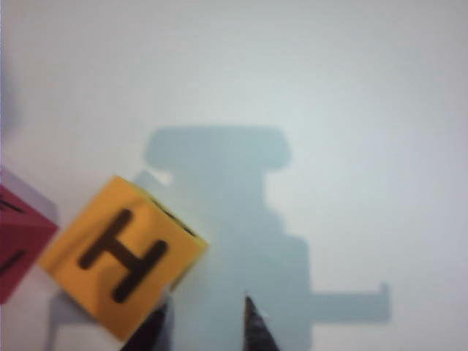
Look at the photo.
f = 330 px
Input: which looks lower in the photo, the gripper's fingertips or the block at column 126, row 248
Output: The gripper's fingertips
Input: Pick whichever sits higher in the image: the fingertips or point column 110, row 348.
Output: The fingertips
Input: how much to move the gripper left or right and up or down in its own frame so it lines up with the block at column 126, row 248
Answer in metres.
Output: 0.040 metres left / 0.020 metres down
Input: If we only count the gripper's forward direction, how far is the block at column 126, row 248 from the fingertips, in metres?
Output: Roughly 0.042 metres
